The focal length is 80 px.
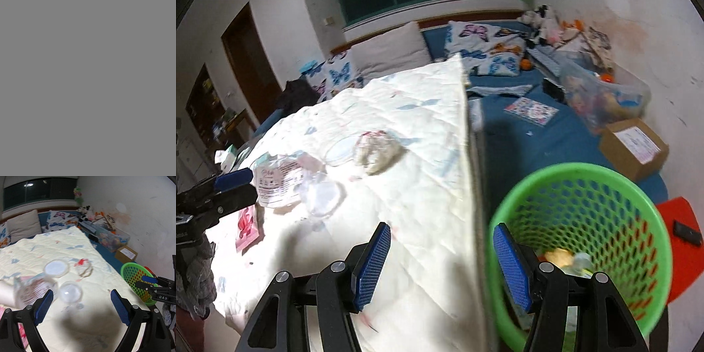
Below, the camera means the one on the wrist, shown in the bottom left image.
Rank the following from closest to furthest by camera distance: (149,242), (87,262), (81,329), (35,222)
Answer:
(81,329) → (87,262) → (149,242) → (35,222)

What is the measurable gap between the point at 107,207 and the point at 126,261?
0.970 m

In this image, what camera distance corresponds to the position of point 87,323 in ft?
0.541

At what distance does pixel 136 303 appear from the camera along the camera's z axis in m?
0.221

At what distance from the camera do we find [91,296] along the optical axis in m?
0.225

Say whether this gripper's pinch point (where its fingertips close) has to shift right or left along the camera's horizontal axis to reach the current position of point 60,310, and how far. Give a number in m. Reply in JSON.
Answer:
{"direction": "left", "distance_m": 0.058}

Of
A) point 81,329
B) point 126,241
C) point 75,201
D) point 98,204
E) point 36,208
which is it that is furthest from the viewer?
point 75,201

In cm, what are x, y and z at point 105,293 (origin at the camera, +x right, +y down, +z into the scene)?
(5.3, 8.9, 23.8)

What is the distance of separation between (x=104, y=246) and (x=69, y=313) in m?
1.002

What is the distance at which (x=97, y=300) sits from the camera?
21.7 centimetres

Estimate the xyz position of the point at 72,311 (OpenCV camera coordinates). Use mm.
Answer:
(-36, 119, 181)

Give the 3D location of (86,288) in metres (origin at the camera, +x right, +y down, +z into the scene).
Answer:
(-0.003, 0.072, 0.243)

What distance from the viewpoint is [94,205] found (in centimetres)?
137.6

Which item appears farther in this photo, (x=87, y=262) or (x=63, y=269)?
(x=63, y=269)

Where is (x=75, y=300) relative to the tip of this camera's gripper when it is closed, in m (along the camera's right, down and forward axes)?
(-0.022, 0.056, 0.078)

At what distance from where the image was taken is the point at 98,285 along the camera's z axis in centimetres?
25.8

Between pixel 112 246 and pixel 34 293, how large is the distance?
3.156 feet

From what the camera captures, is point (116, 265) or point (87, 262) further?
point (116, 265)

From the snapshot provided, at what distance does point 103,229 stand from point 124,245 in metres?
0.347

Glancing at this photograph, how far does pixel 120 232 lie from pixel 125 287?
1041mm

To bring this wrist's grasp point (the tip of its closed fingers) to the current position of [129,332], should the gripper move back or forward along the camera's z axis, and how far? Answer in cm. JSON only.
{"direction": "back", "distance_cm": 8.8}

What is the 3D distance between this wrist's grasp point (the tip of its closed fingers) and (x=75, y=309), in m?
0.096

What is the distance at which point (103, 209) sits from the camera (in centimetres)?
123.5

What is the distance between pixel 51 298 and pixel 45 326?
11.8 centimetres

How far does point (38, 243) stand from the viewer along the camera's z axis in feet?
1.280

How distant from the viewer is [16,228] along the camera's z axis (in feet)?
2.973
